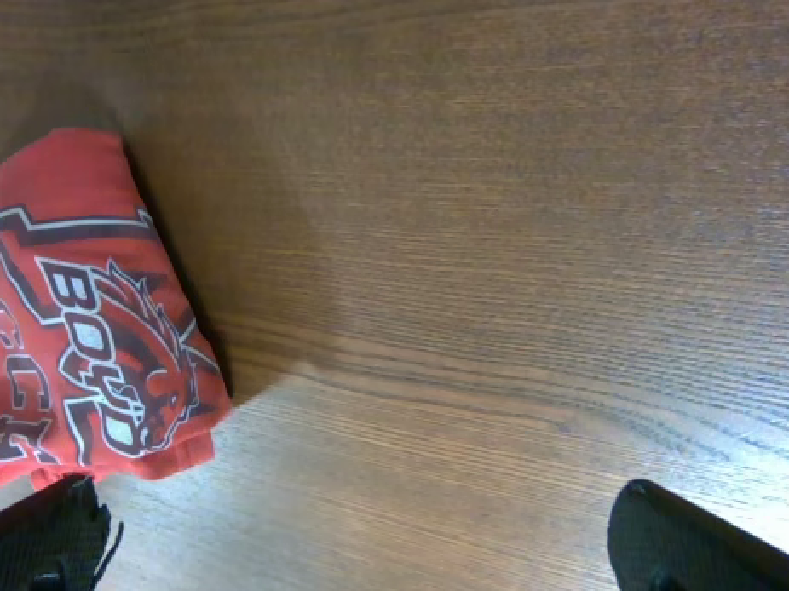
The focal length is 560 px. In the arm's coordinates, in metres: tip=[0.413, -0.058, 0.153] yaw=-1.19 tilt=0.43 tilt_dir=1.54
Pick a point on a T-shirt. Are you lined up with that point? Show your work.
T-shirt: pixel (79, 387)
Where the gripper would land: (504, 293)
Gap right in the image ≈ -0.187 m
Gap up in the image ≈ -0.050 m
Image right, in the arm's axes = (cos(yaw), sin(yaw)) = (cos(-1.19), sin(-1.19)) = (0.372, -0.928)
Image up, in the arm's axes = (-sin(yaw), cos(yaw)) = (0.928, 0.372)
Move = gap right · image right + gap up · image up = -0.187 · (0.372, -0.928) + (-0.050) · (0.928, 0.372) = (-0.116, 0.155) m
Goal = tip + move = (0.413, -0.058) + (-0.116, 0.155) = (0.297, 0.097) m
Distance to move = √((-0.116)² + 0.155²) = 0.194 m
Lined up (within 0.02 m)? 0.194 ≥ 0.02, so no
